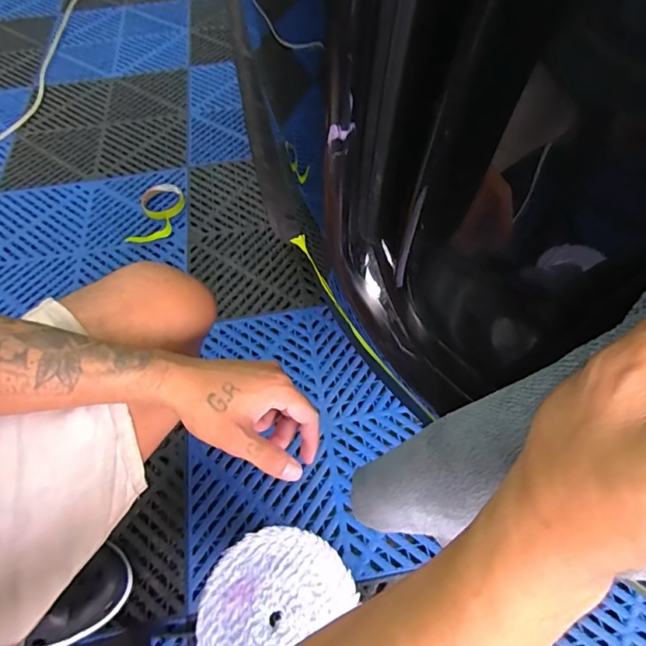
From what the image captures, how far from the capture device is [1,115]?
1.152 meters

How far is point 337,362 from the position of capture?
2.364ft

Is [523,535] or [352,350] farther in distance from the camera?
[352,350]

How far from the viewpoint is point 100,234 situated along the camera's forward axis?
88.3cm

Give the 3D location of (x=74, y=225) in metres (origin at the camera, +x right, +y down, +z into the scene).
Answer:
(-0.498, -0.196, 0.907)

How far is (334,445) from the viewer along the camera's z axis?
65.7 centimetres

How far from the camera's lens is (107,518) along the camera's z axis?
39.3 centimetres

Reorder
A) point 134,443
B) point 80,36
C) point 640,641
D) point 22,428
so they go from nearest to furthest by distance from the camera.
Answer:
point 22,428 → point 134,443 → point 640,641 → point 80,36

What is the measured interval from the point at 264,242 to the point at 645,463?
30.40 inches

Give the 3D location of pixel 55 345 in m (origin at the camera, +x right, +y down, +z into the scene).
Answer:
(-0.191, 0.015, 0.328)

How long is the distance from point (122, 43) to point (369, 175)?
1.415 meters

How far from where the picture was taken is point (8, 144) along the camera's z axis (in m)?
1.053

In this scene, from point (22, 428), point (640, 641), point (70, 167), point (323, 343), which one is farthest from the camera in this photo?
point (70, 167)

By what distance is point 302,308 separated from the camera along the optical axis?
0.775 m

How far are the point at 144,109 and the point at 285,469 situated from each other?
3.531 ft

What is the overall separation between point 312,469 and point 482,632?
1.591 feet

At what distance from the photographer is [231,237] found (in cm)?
86.1

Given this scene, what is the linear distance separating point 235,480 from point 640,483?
58.4 cm

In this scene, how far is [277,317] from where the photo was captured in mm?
766

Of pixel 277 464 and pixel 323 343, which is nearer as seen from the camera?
pixel 277 464

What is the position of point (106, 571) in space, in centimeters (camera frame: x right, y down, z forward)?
(-24.7, 28.1, 53.7)

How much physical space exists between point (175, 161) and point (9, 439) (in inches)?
31.53

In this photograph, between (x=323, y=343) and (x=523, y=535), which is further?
(x=323, y=343)
